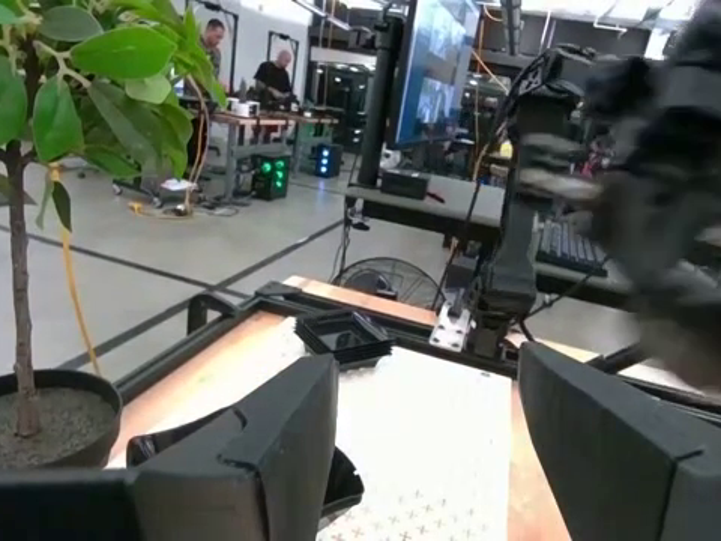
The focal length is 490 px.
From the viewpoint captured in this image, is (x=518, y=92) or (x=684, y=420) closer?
(x=684, y=420)

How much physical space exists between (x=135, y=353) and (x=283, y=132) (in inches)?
164.91

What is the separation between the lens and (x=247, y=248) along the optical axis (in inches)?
152.65

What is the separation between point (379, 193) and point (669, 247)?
945 mm

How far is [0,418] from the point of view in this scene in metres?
0.367

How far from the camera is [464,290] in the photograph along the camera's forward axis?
78.5cm

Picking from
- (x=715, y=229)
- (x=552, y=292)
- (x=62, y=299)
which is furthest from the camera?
(x=62, y=299)

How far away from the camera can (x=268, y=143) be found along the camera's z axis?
587.0 centimetres

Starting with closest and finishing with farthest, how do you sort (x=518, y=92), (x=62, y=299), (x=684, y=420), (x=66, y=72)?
1. (x=684, y=420)
2. (x=66, y=72)
3. (x=518, y=92)
4. (x=62, y=299)

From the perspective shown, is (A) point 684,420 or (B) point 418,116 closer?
(A) point 684,420

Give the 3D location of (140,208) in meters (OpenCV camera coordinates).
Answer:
(-2.042, -0.579, 4.586)

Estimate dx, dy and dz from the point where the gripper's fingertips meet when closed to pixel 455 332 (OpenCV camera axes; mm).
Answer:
(138, 79, 661)

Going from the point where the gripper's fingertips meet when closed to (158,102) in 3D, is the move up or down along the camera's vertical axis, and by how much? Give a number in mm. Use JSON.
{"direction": "up", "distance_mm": 107}

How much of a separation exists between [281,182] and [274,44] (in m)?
1.556

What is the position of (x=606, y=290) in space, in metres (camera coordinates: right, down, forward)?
(0.548, 0.045, 1.060)

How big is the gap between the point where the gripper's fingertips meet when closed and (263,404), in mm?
44

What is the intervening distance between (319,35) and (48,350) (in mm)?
4768

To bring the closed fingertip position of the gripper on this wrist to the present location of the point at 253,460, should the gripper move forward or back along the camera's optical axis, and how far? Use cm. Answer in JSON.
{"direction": "back", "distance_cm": 4.9}

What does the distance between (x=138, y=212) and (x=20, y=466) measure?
4489mm

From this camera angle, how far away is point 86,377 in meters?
0.412

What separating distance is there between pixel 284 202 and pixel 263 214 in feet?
2.031

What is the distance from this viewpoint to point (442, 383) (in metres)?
0.411

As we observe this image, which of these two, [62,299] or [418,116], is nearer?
[418,116]

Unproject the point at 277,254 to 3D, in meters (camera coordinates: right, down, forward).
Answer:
(-0.652, -0.123, 3.856)

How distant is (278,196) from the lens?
5.756m

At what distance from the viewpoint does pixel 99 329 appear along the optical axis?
8.023 feet

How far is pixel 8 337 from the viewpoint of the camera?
2247 millimetres
